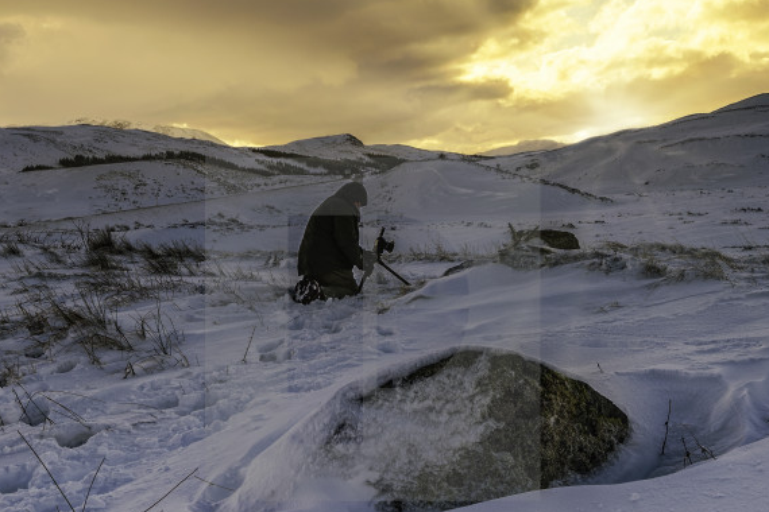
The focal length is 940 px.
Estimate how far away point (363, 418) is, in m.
2.73
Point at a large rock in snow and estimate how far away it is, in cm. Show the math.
Position in the image: (472, 433)
Endpoints: (324, 446), (625, 417)
Size in the image = sqrt((625 - 324)^2 + (446 - 417)^2) = 302 px
Actual size: about 85.6 cm
Distance = focal length * actual size / size in the image = 940 * 85.6 / 302 = 266.4 cm
